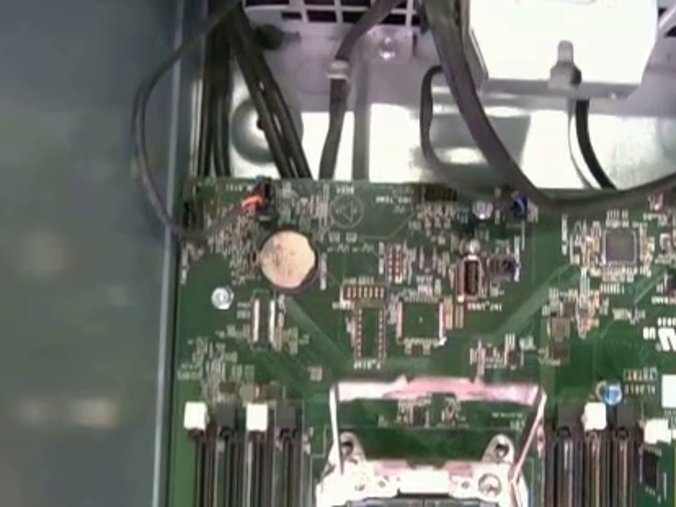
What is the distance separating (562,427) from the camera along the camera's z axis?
0.218m

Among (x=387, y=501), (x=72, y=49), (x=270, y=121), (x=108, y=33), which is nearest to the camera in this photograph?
(x=72, y=49)

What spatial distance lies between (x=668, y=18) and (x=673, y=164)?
0.182 ft

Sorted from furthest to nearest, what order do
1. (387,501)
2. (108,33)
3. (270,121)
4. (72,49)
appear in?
(270,121) → (387,501) → (108,33) → (72,49)

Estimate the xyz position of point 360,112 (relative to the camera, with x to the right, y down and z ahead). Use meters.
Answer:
(0.009, -0.056, 0.259)

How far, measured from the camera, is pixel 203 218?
0.799 feet

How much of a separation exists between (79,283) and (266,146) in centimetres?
10.8

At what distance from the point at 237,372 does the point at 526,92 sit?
0.456 ft

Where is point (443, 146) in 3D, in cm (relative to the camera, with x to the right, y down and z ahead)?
(4.2, -4.2, 25.4)

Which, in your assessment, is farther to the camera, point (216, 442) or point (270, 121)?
point (270, 121)

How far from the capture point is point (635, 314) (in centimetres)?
23.0

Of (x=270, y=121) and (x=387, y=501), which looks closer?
(x=387, y=501)

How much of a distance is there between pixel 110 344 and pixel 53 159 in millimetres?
59

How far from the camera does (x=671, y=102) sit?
251 mm

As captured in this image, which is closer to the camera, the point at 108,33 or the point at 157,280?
the point at 108,33

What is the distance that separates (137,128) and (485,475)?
0.532 ft

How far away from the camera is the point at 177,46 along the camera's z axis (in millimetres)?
243

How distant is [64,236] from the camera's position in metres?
0.164

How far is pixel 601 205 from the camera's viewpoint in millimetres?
225

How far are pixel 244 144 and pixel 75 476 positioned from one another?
5.47 inches

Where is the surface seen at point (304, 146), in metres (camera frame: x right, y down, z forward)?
(-0.013, -0.042, 0.261)

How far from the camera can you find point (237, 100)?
0.867 ft

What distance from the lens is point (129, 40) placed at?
0.204 metres
